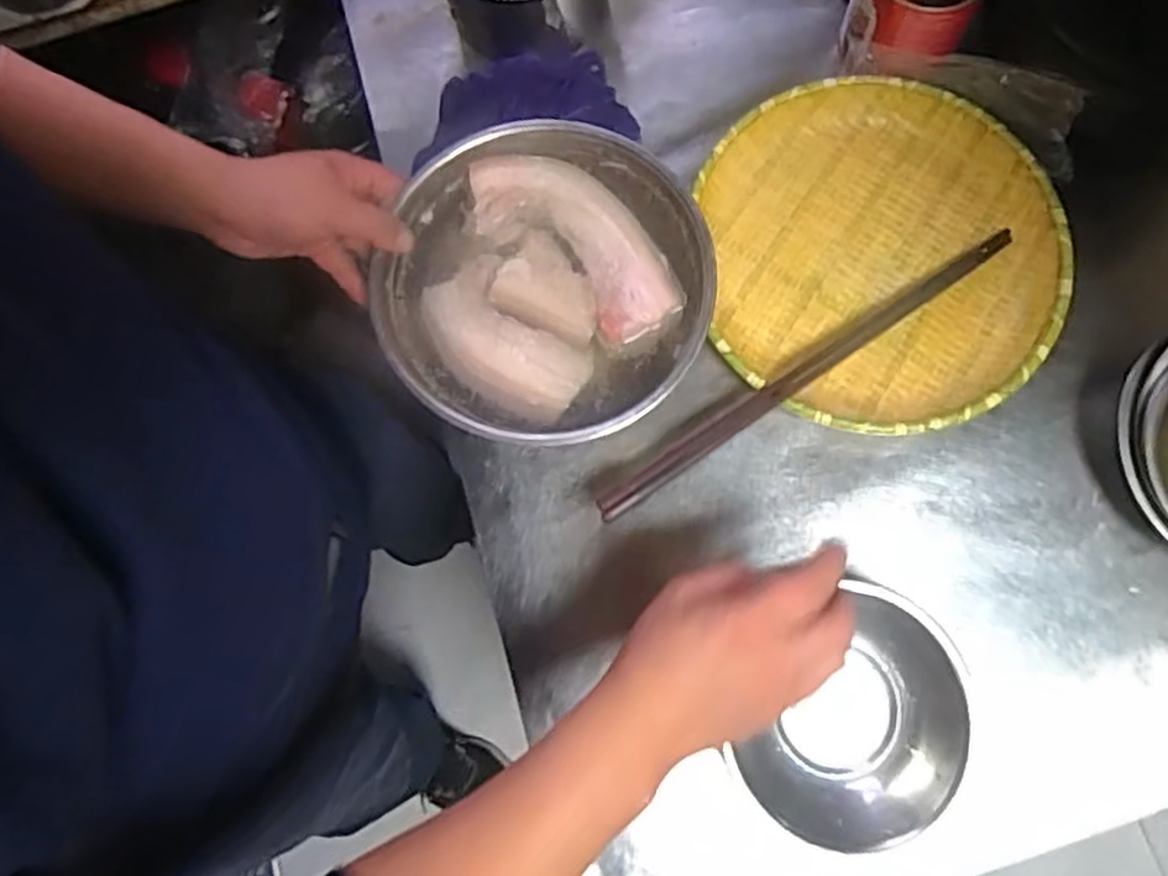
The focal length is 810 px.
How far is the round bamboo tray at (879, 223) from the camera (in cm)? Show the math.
Opposite edges: (712, 250), (1075, 252)
True span ≈ 29.5 cm
Span in the image = sqrt((1075 - 712)^2 + (252 - 250)^2) = 363 px
Distance from the camera = focal length * true span / span in the image = 810 * 29.5 / 363 = 65.8 cm
